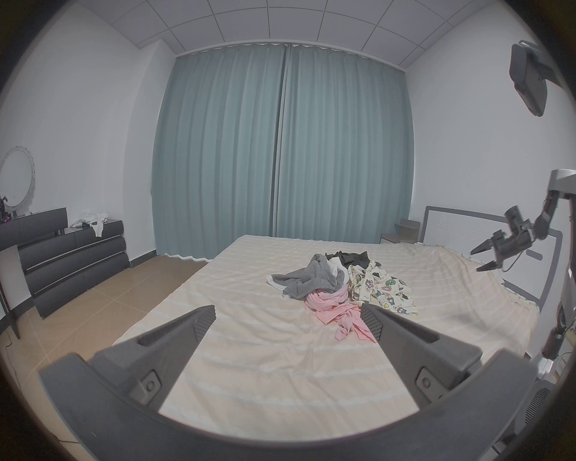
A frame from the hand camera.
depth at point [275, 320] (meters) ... 0.44
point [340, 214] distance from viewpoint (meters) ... 1.67
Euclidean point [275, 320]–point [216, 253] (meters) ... 1.56
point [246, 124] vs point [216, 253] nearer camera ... point [246, 124]
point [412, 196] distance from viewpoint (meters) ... 1.64
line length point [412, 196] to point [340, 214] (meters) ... 1.06
